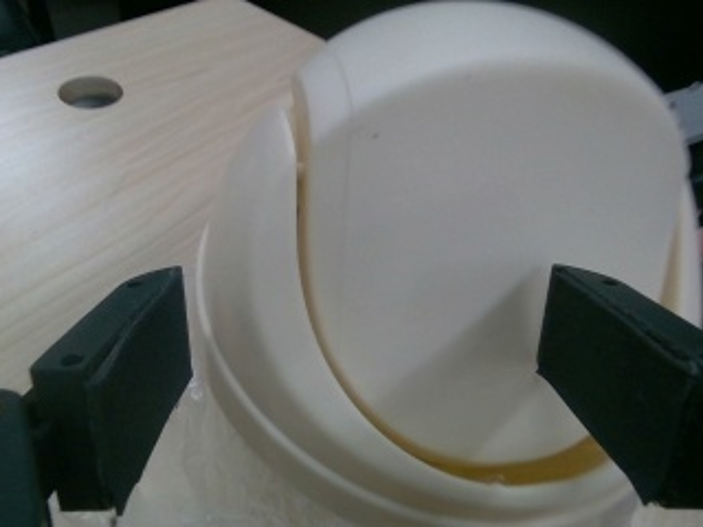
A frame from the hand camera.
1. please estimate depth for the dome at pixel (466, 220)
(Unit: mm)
100 millimeters
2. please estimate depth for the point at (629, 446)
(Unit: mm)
78 millimeters
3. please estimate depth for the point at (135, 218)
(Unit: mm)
304 millimeters
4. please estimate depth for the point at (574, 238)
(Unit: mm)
110 millimeters
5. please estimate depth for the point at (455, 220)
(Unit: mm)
99 millimeters
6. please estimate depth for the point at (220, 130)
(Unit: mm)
381 millimeters
